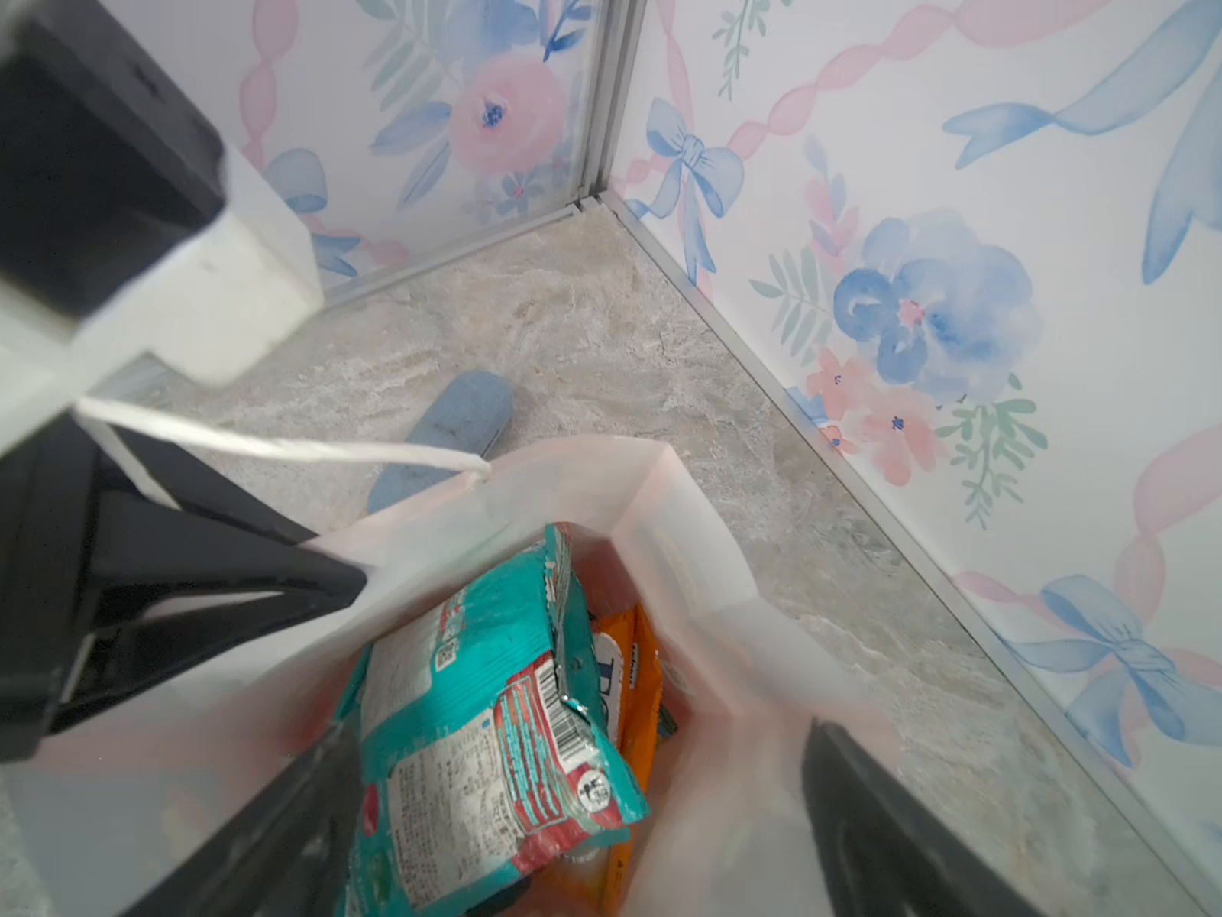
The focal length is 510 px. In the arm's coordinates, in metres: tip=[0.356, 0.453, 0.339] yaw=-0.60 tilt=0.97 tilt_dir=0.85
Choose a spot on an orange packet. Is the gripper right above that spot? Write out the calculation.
Orange packet: pixel (632, 675)
Going straight down, the gripper lands at: (524, 756)
Gap right in the image ~ 0.063 m
Gap up in the image ~ 0.037 m
Image right, in the arm's axes = (cos(yaw), sin(yaw)) = (cos(-0.60), sin(-0.60)) = (0.825, -0.565)
Image up, in the arm's axes = (-sin(yaw), cos(yaw)) = (0.565, 0.825)
Move = gap right * image right + gap up * image up = 0.063 * (0.825, -0.565) + 0.037 * (0.565, 0.825) = (0.073, -0.005) m
New position = tip + move = (0.356, 0.453) + (0.073, -0.005) = (0.429, 0.448) m
Distance to move = sqrt(0.073**2 + (-0.005)**2) = 0.073 m
Lined up (within 0.02 m)? 0.073 >= 0.02, so no
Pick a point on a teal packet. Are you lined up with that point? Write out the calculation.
Teal packet: pixel (477, 715)
Going straight down, the gripper lands at: (524, 756)
Gap right in the image ~ -0.018 m
Gap up in the image ~ 0.014 m
Image right, in the arm's axes = (cos(yaw), sin(yaw)) = (cos(-0.60), sin(-0.60)) = (0.825, -0.565)
Image up, in the arm's axes = (-sin(yaw), cos(yaw)) = (0.565, 0.825)
Move = gap right * image right + gap up * image up = -0.018 * (0.825, -0.565) + 0.014 * (0.565, 0.825) = (-0.007, 0.022) m
New position = tip + move = (0.356, 0.453) + (-0.007, 0.022) = (0.349, 0.475) m
Distance to move = sqrt((-0.007)**2 + 0.022**2) = 0.023 m
Lined up (within 0.02 m)? 0.023 >= 0.02, so no
